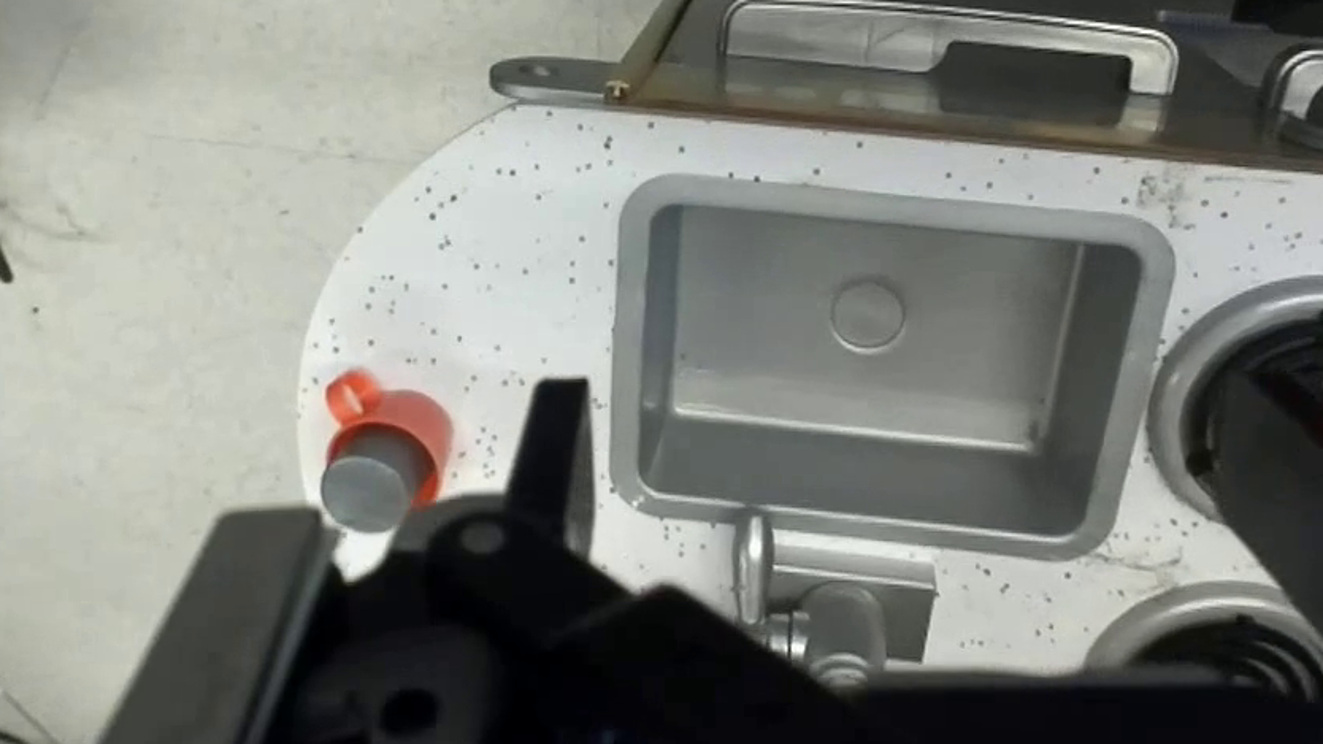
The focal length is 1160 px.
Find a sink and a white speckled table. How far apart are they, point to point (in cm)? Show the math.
Sink: pixel (871, 397), depth: about 63.5 cm
White speckled table: pixel (494, 253), depth: about 55.2 cm
Offset across the image: about 20.5 cm
Depth offset = 63.5 - 55.2 = 8.3 cm
Total distance = sqrt(offset across the image^2 + depth offset^2) = sqrt(20.5^2 + 8.3^2) = 22.1 cm
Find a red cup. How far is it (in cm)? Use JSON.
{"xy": [425, 427], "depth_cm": 56.7}
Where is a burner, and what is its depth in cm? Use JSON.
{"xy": [1303, 300], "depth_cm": 51.7}
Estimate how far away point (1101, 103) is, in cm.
60.0
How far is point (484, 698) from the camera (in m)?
0.102
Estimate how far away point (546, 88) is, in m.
0.599
